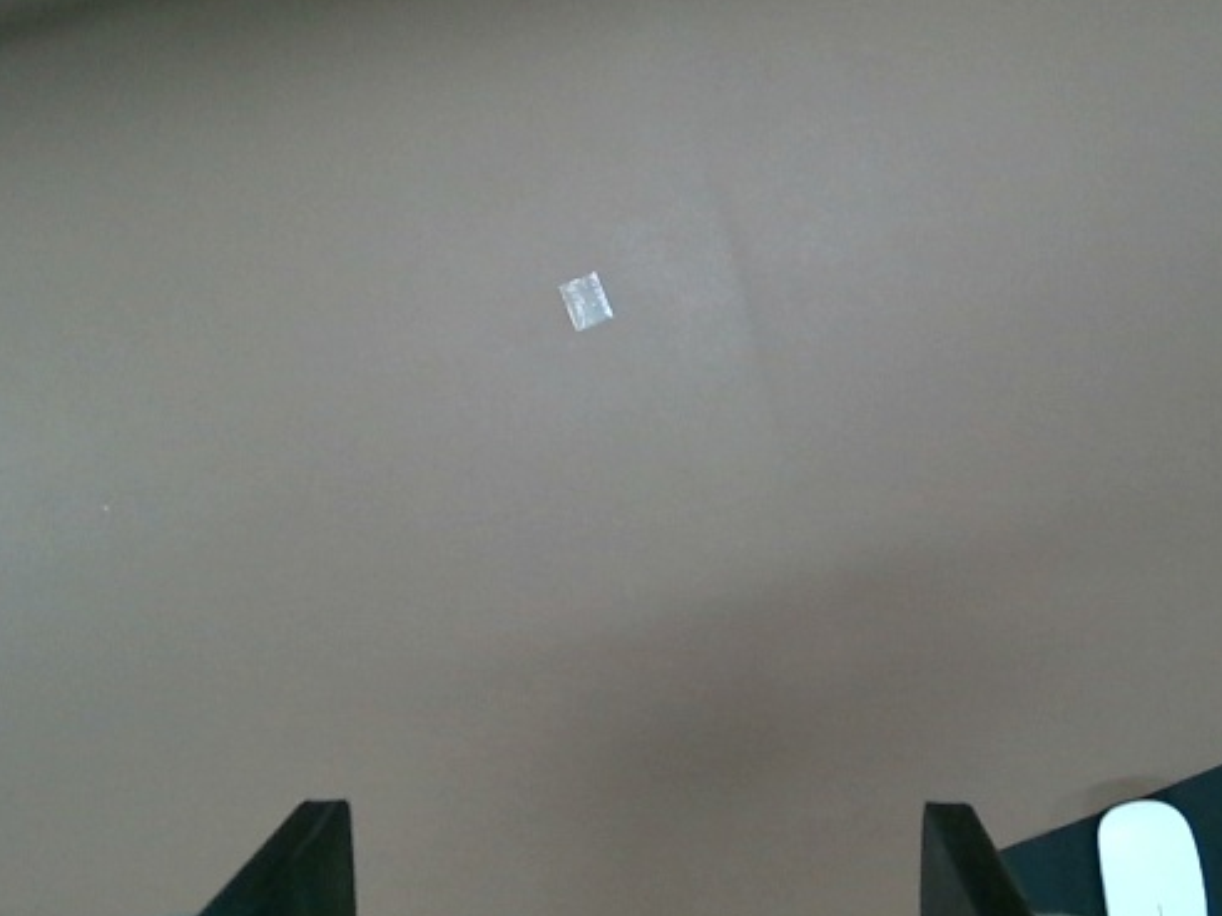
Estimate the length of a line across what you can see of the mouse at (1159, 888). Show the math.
Real size ≈ 5.9 cm
Edges: (1103, 896), (1202, 882)
Apparent size = sqrt((1202 - 1103)^2 + (896 - 882)^2) = 100 px
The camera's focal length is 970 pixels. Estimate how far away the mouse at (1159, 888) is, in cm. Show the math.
Distance = focal length * real size / apparent size = 970 * 5.9 / 100 = 57.2 cm
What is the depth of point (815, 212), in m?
0.574
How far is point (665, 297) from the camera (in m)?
0.580
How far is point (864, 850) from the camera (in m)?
0.596
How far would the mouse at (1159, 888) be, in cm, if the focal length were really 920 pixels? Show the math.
Distance = focal length * real size / apparent size = 920 * 5.9 / 100 = 54.3 cm
